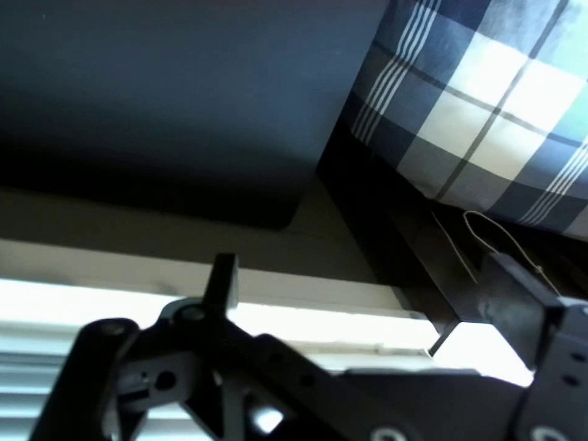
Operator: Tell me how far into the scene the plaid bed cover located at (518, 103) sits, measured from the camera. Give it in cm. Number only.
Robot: 63.2
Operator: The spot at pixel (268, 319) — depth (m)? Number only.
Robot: 0.484
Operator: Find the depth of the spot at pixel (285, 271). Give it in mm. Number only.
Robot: 583
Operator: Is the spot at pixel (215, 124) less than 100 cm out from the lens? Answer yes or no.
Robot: Yes.
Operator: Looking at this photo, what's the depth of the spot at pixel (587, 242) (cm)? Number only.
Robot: 83.1
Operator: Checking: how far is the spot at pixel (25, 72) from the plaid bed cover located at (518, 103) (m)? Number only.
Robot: 0.611
